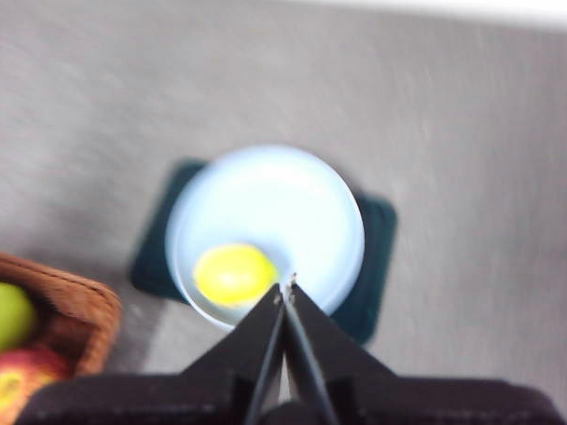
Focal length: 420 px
Input: Work out how far the point at [561, 88] is from the camera's viewpoint. (Unit: centimetres)
Output: 47.8
Input: What's the camera's distance to the point at [505, 369] in centimetres?
Output: 37.1
Input: For this photo, is the point at [554, 82] or the point at [525, 267] closer to the camera?
Output: point at [525, 267]
Input: Taking depth into account, what's the distance between the point at [505, 369] and the point at [554, 82] in centimetres?
Output: 32.9
Input: Depth estimate for the point at [498, 376], please. (Unit: centimetres)
Output: 37.0
